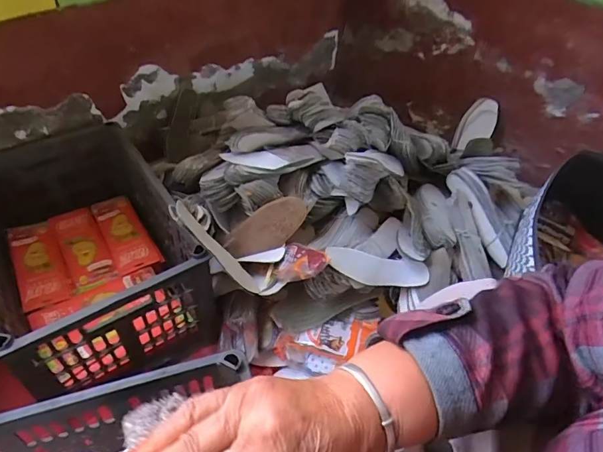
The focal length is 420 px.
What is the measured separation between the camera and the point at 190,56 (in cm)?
140.5

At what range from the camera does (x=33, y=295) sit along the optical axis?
84.0 centimetres

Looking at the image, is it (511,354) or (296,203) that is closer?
(511,354)

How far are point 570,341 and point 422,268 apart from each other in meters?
0.519

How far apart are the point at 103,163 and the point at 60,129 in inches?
4.70

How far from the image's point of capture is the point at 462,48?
1249mm

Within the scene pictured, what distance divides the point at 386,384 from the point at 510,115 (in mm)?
1146

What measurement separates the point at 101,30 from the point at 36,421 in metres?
0.811

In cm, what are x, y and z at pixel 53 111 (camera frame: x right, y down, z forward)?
(-55.9, -25.9, 93.0)

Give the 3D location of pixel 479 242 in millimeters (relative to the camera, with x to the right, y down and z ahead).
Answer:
(362, 33, 881)

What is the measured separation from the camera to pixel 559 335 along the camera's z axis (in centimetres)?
30.7

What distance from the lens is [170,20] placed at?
4.010 ft

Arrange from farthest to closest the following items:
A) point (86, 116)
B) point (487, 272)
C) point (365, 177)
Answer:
point (86, 116) > point (487, 272) > point (365, 177)

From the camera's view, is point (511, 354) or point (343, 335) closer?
point (511, 354)

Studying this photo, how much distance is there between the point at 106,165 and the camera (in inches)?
39.74

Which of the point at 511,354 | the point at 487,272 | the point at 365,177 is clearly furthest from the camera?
the point at 487,272

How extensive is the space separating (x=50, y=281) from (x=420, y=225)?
0.777 metres

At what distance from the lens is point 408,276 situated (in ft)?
2.635

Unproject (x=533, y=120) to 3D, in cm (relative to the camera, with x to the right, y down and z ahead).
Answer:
(63.5, -28.8, 119.2)

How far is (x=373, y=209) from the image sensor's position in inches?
35.60

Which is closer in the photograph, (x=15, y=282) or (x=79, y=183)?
(x=15, y=282)

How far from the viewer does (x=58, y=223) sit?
0.985 m

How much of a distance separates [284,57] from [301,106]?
2.414 feet
